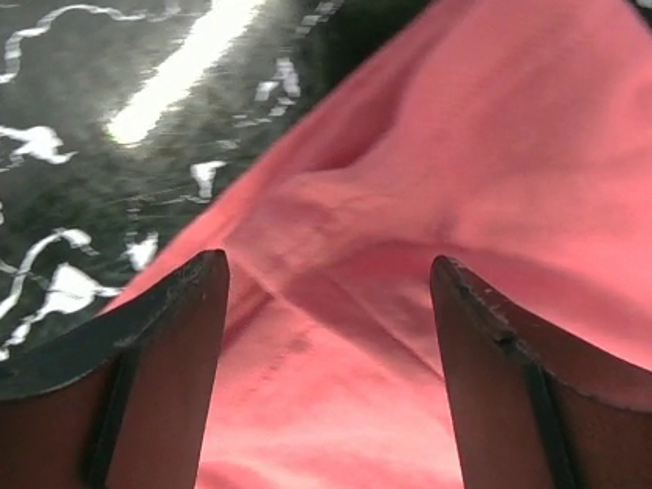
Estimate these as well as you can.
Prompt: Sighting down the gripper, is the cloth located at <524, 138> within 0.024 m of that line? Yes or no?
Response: No

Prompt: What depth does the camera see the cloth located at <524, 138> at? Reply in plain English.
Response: In this image, the depth of the cloth located at <524, 138> is roughly 0.143 m.

